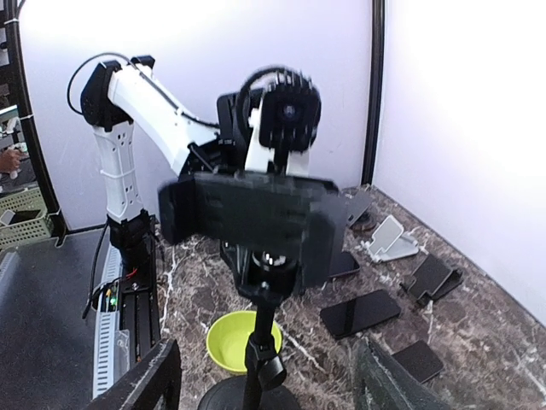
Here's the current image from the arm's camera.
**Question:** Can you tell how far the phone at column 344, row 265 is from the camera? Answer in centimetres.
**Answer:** 61.1 cm

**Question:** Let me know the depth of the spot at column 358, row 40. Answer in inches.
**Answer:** 30.3 in

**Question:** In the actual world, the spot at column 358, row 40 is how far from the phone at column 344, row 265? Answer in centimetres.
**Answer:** 66.6 cm

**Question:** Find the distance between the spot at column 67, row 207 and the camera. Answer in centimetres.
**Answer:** 71.6 cm

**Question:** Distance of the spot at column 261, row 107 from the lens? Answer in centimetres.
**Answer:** 18.0 cm

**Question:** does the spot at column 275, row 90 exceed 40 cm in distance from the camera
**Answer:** no

